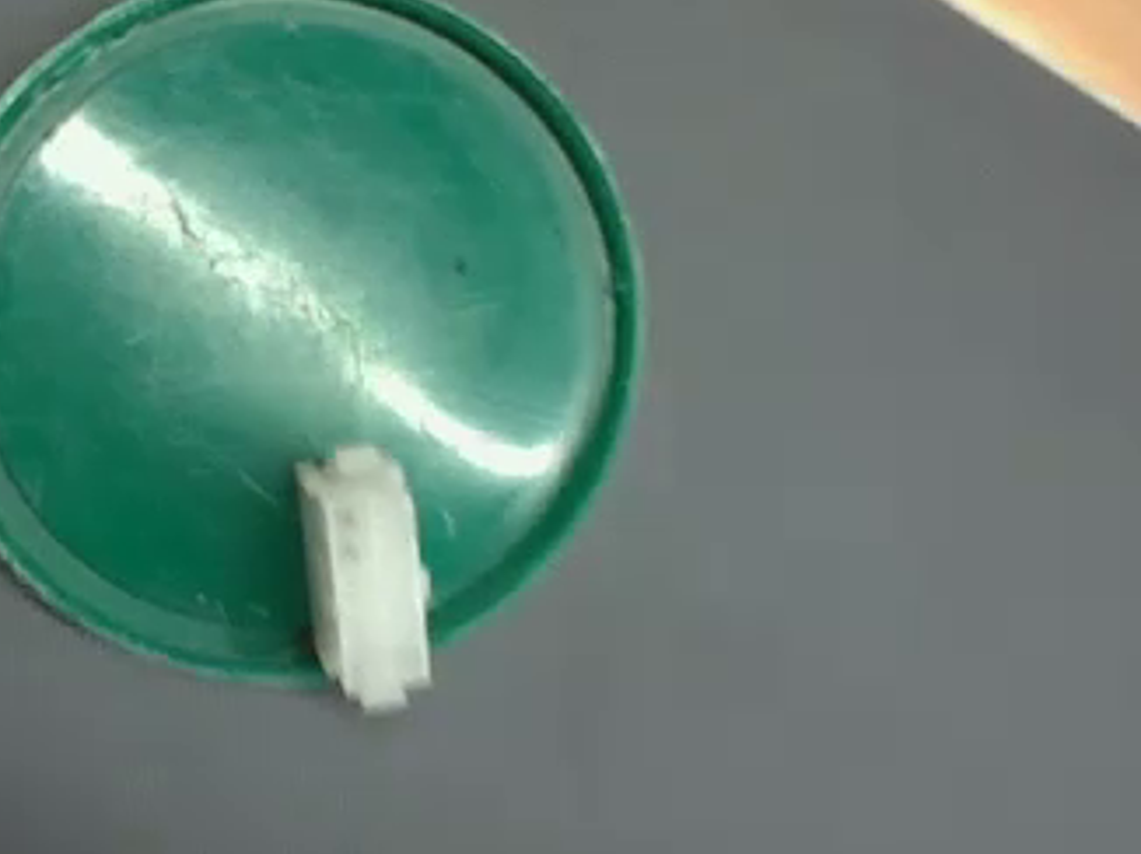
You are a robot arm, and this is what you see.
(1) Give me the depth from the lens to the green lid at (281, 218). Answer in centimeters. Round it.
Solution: Somewhere near 27 centimeters.
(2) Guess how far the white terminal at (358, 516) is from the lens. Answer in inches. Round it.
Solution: The white terminal at (358, 516) sits about 10 inches away.
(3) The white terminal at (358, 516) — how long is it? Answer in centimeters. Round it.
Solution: Roughly 3 centimeters at its longest.
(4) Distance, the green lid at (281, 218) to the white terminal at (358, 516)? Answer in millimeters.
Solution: Around 41 millimeters, point to point.
